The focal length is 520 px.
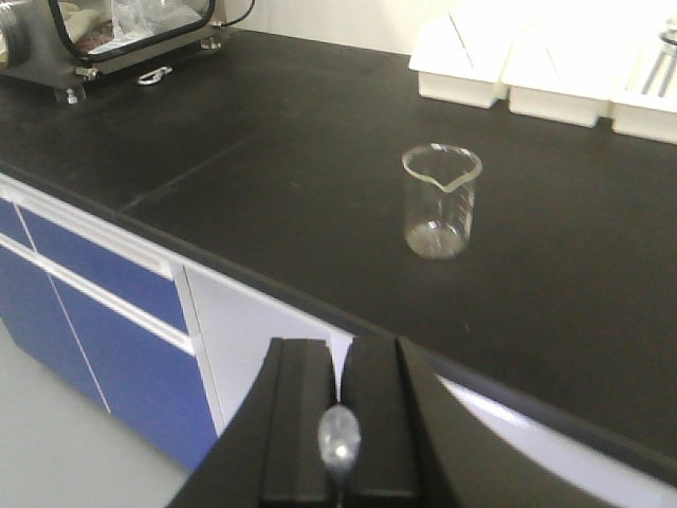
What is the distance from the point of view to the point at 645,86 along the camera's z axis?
783mm

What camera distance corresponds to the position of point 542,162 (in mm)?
717

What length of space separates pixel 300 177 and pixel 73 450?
982 millimetres

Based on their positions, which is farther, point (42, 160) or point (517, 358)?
point (42, 160)

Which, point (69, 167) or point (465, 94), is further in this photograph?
point (465, 94)

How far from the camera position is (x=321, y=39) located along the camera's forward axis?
1234mm

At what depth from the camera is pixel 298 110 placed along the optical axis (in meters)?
0.898

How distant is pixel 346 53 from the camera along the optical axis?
1.154 meters

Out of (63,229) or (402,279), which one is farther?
(63,229)

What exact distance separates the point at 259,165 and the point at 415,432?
681mm

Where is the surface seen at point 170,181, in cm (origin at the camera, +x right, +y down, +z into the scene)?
(-23.2, -7.8, 72.1)

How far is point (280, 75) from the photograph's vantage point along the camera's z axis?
104.7 cm

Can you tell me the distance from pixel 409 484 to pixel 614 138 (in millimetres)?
810

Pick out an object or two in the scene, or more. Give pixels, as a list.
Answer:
- beaker [440, 201]

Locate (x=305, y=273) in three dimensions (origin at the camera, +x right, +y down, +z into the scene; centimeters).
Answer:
(-3.5, 3.7, 54.7)

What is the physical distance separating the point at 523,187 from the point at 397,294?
26.2 centimetres

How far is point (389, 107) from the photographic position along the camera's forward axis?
0.894 metres

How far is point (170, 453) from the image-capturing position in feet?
3.600
